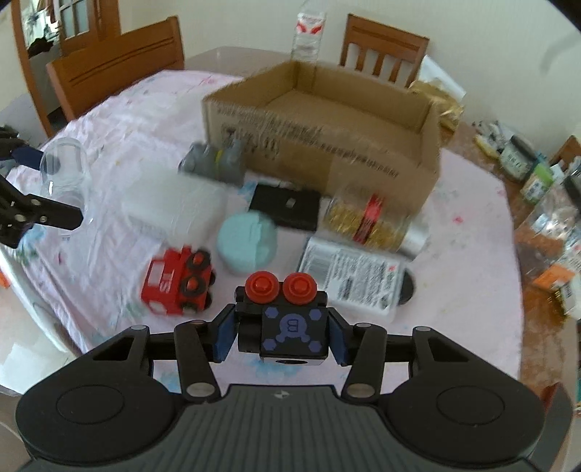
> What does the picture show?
A robot gripper is held over a table with a patterned cloth, an open cardboard box and various small items, with wooden chairs around it.
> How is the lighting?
Bright and fairly even
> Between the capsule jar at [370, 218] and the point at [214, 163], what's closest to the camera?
the capsule jar
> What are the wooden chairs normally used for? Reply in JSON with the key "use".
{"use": "sitting"}
